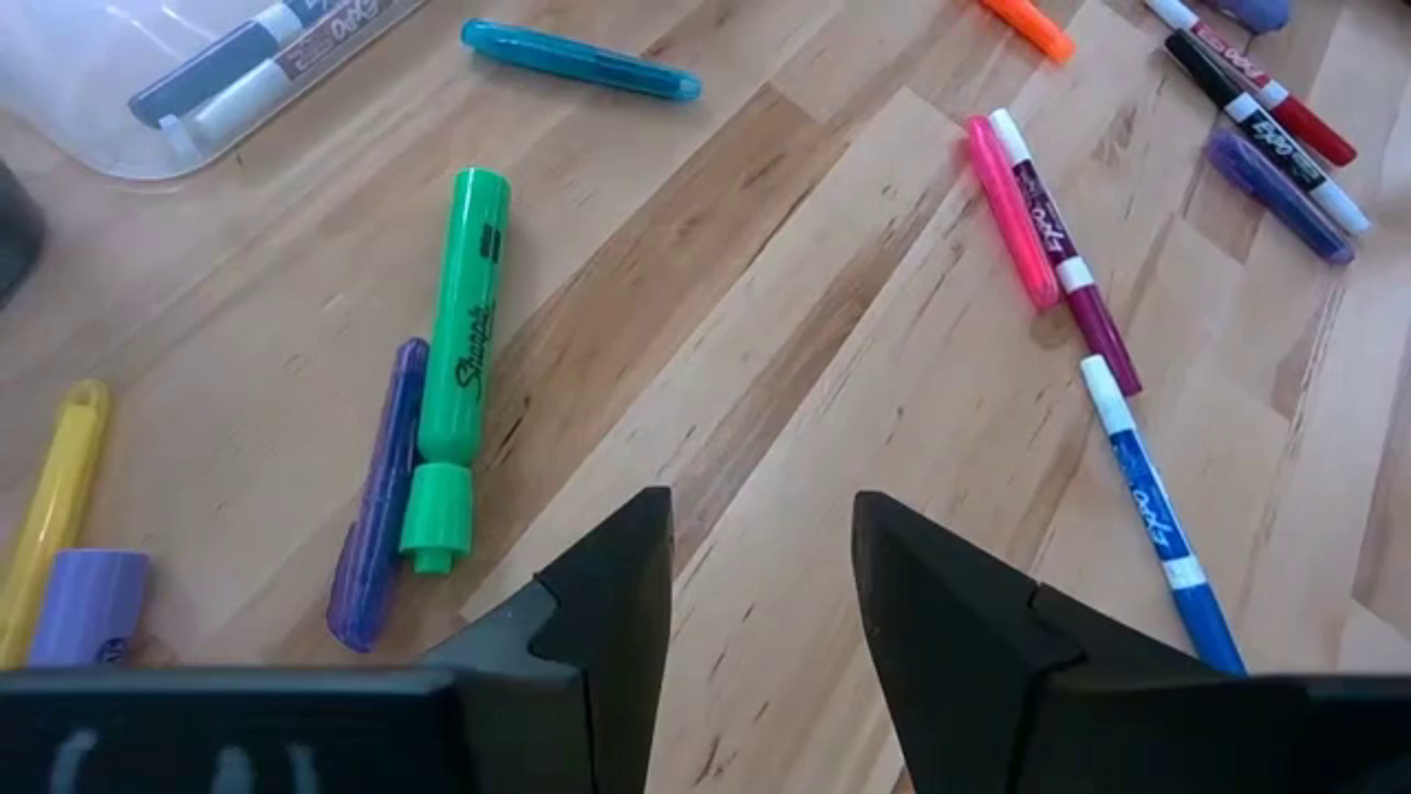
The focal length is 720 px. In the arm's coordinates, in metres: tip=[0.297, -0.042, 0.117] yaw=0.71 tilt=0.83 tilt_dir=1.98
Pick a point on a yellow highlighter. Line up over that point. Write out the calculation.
Yellow highlighter: pixel (60, 495)
Spot straight below the gripper: (626, 626)
Offset right in the image: about -0.147 m
Offset up in the image: about 0.026 m
Image right, in the arm's axes = (cos(yaw), sin(yaw)) = (cos(0.71), sin(0.71)) = (0.758, 0.652)
Image up, in the arm's axes = (-sin(yaw), cos(yaw)) = (-0.652, 0.758)
Move = offset right * image right + offset up * image up = -0.147 * (0.758, 0.652) + 0.026 * (-0.652, 0.758) = (-0.128, -0.076) m
Target = tip + move = (0.297, -0.042) + (-0.128, -0.076) = (0.169, -0.118) m
Length of the move = sqrt((-0.128)^2 + (-0.076)^2) = 0.149 m
Lined up to begin with (within 0.02 m)? 0.149 >= 0.02, so no
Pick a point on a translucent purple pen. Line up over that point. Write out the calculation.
Translucent purple pen: pixel (360, 598)
Spot straight below the gripper: (626, 626)
Offset right in the image: about -0.071 m
Offset up in the image: about 0.003 m
Image right, in the arm's axes = (cos(yaw), sin(yaw)) = (cos(0.71), sin(0.71)) = (0.758, 0.652)
Image up, in the arm's axes = (-sin(yaw), cos(yaw)) = (-0.652, 0.758)
Move = offset right * image right + offset up * image up = -0.071 * (0.758, 0.652) + 0.003 * (-0.652, 0.758) = (-0.056, -0.044) m
Target = tip + move = (0.297, -0.042) + (-0.056, -0.044) = (0.241, -0.086) m
Length of the move = sqrt((-0.056)^2 + (-0.044)^2) = 0.071 m
Lined up to begin with (within 0.02 m)? 0.071 >= 0.02, so no
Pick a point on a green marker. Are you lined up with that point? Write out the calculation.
Green marker: pixel (457, 367)
Spot straight below the gripper: (626, 626)
Offset right in the image: about -0.056 m
Offset up in the image: about 0.068 m
Image right, in the arm's axes = (cos(yaw), sin(yaw)) = (cos(0.71), sin(0.71)) = (0.758, 0.652)
Image up, in the arm's axes = (-sin(yaw), cos(yaw)) = (-0.652, 0.758)
Move = offset right * image right + offset up * image up = -0.056 * (0.758, 0.652) + 0.068 * (-0.652, 0.758) = (-0.087, 0.015) m
Target = tip + move = (0.297, -0.042) + (-0.087, 0.015) = (0.210, -0.027) m
Length of the move = sqrt((-0.087)^2 + 0.015^2) = 0.088 m
Lined up (within 0.02 m)? 0.088 >= 0.02, so no
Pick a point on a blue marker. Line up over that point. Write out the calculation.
Blue marker: pixel (1193, 592)
Spot straight below the gripper: (626, 626)
Offset right in the image: about 0.197 m
Offset up in the image: about 0.017 m
Image right, in the arm's axes = (cos(yaw), sin(yaw)) = (cos(0.71), sin(0.71)) = (0.758, 0.652)
Image up, in the arm's axes = (-sin(yaw), cos(yaw)) = (-0.652, 0.758)
Move = offset right * image right + offset up * image up = 0.197 * (0.758, 0.652) + 0.017 * (-0.652, 0.758) = (0.138, 0.141) m
Target = tip + move = (0.297, -0.042) + (0.138, 0.141) = (0.435, 0.099) m
Length of the move = sqrt(0.138^2 + 0.141^2) = 0.197 m
Lined up to begin with (within 0.02 m)? 0.197 >= 0.02, so no
